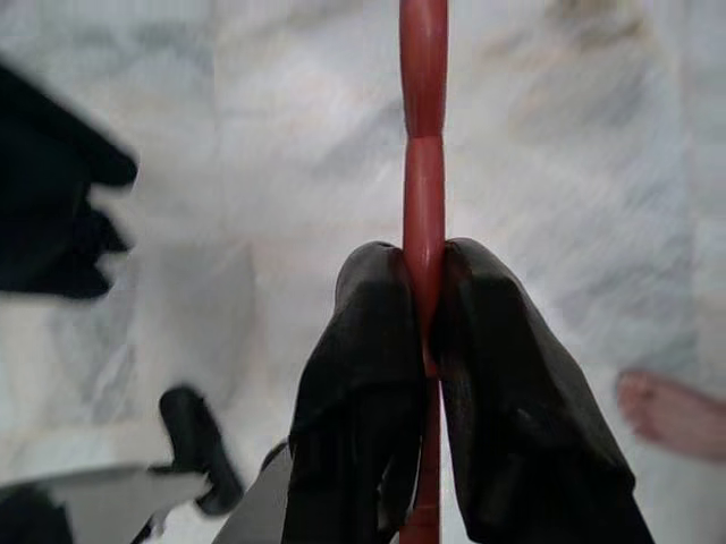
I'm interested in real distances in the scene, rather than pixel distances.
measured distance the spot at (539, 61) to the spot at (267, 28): 40.4 cm
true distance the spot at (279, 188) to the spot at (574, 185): 41.9 cm
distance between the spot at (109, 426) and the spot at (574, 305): 69.4 cm
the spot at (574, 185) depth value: 64.3 cm
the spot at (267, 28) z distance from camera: 69.1 cm
